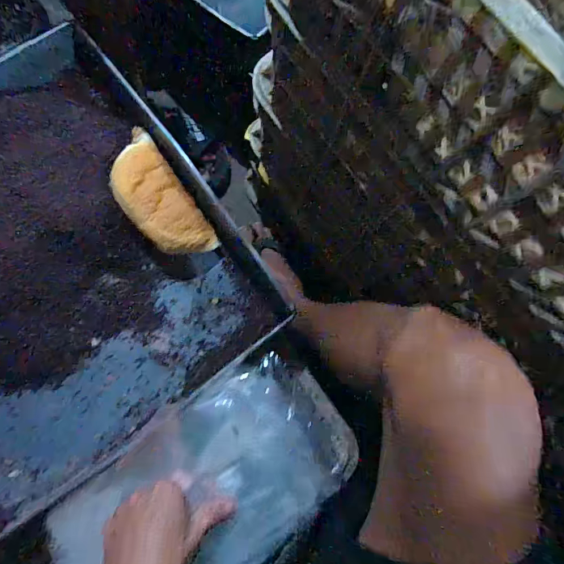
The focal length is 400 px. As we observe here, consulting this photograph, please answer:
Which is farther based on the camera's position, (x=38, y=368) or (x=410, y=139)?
(x=38, y=368)

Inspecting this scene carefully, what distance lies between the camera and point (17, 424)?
421mm

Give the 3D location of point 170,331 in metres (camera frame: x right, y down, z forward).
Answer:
(-0.139, 0.061, 0.469)

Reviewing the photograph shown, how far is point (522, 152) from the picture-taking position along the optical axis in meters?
0.29

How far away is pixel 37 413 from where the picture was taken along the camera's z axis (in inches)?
16.86

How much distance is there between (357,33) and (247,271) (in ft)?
0.88

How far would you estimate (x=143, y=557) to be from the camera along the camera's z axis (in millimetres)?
309

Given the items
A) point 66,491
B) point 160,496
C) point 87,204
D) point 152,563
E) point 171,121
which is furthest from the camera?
point 171,121

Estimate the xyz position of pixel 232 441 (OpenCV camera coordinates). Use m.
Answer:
(-0.058, 0.175, 0.430)

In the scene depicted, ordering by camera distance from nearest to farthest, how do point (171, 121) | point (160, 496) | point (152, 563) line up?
1. point (152, 563)
2. point (160, 496)
3. point (171, 121)

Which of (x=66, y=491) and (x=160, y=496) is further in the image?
(x=66, y=491)

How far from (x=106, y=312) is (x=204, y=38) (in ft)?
1.63

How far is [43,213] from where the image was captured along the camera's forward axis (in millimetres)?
489

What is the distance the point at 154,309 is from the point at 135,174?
16.0 centimetres

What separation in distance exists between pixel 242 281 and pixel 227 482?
0.23m

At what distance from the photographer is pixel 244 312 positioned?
1.623 feet

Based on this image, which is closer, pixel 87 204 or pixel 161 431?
pixel 161 431

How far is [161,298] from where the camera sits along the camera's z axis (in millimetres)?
478

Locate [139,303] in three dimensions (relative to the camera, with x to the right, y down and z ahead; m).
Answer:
(-0.179, 0.027, 0.474)

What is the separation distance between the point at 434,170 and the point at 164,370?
1.126ft

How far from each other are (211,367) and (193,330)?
0.05 m

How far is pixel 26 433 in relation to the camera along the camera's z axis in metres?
0.42

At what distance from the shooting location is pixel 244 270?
19.69 inches
